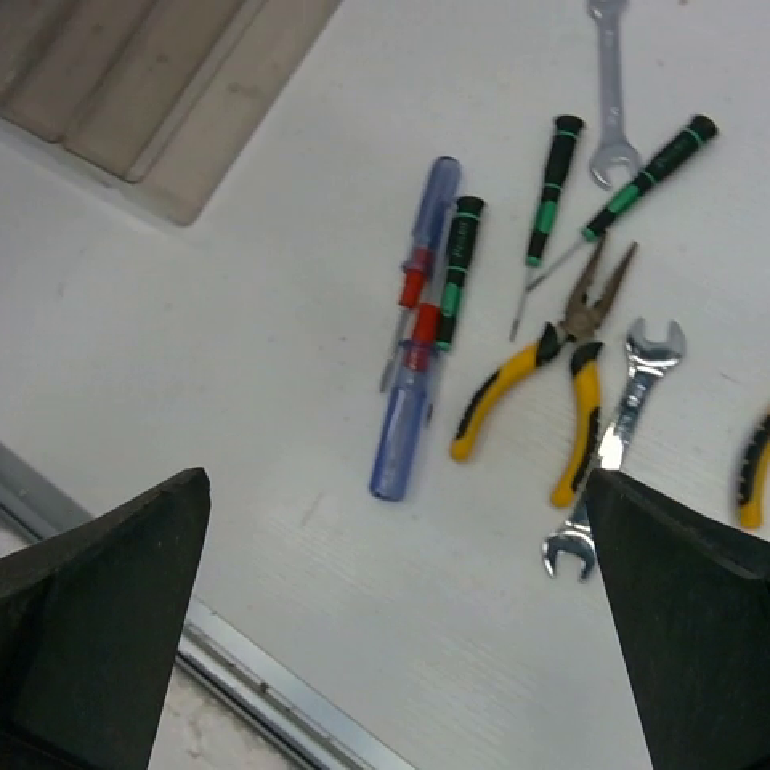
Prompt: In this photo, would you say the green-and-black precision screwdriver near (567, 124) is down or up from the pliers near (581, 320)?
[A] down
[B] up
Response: [B] up

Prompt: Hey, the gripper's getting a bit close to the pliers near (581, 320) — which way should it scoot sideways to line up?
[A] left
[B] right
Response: [B] right

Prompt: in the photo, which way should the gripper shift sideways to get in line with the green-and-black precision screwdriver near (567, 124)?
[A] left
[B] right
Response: [B] right

